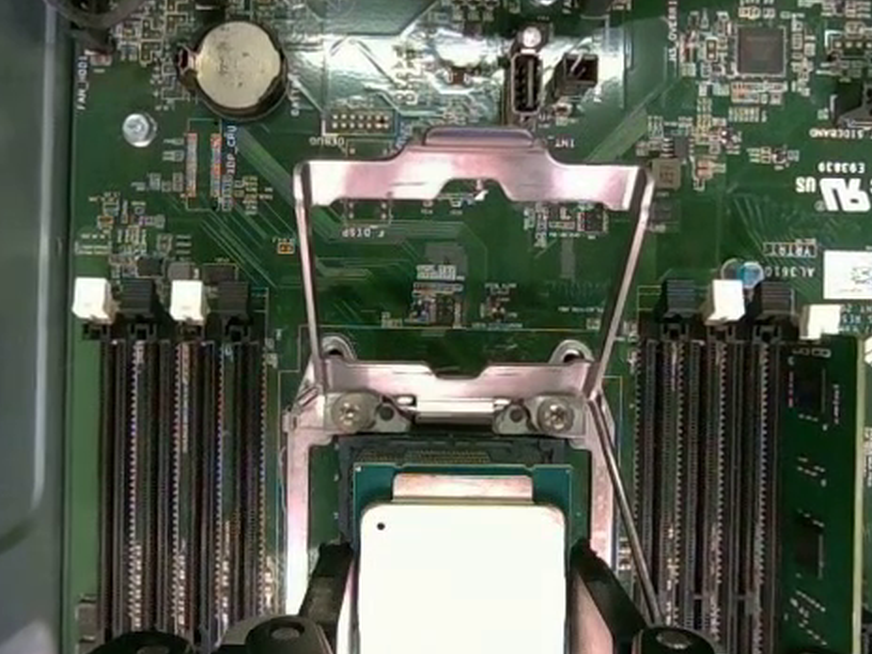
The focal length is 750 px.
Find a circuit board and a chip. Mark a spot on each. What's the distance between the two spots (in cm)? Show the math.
Circuit board: at (807, 124), depth ≈ 17.5 cm
Chip: at (762, 44), depth ≈ 17.5 cm
Difference in the image plane ≈ 2.2 cm
Depth difference = 17.5 − 17.5 = 0.0 cm
Distance = √(difference in the image plane² + depth difference²) = √(2.2² + 0.0²) = 2.2 cm
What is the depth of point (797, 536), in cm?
16.2
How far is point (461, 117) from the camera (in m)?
0.17
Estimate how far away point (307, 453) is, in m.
0.17
